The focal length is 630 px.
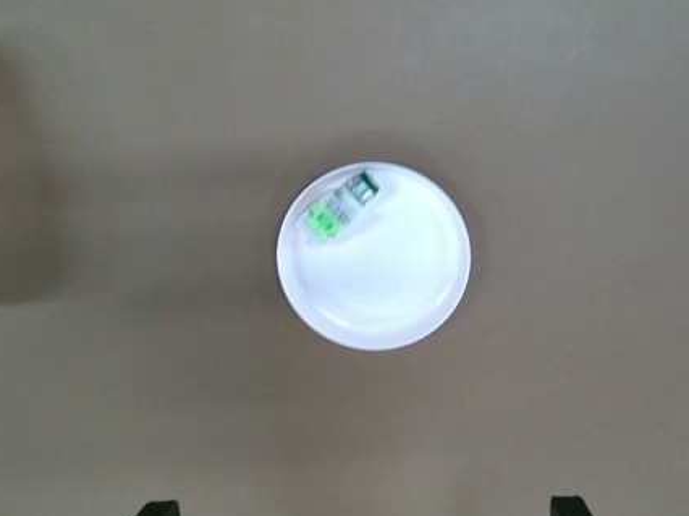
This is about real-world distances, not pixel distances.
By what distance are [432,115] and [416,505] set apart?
0.42 m

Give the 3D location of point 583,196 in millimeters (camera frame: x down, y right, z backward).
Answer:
(-59, 227, -578)

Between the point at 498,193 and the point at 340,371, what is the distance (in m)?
0.24

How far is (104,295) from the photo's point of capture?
0.65 meters

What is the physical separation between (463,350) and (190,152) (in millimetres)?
329

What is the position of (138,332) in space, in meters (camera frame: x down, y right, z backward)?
(0.077, -0.209, -0.661)

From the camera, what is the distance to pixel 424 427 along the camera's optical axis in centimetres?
66.1

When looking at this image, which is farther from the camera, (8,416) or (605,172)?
(8,416)

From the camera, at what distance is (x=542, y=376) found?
2.072 ft

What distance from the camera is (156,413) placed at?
0.69 m

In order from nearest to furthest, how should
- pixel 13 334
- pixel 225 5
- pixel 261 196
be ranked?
pixel 225 5 < pixel 261 196 < pixel 13 334

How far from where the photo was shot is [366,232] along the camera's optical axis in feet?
1.99

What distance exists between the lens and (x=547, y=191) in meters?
0.58

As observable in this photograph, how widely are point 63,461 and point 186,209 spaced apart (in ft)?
1.08

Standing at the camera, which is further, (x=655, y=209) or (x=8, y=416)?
(x=8, y=416)

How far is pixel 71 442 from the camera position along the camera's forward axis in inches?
27.77

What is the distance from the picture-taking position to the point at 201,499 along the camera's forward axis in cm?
71.1

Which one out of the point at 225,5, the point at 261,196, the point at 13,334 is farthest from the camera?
the point at 13,334

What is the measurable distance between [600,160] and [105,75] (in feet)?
1.51

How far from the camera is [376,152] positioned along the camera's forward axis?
0.59 metres

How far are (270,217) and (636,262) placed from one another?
1.180 feet

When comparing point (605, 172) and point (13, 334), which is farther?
point (13, 334)

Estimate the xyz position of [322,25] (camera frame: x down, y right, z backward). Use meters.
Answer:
(-0.205, -0.018, -0.562)
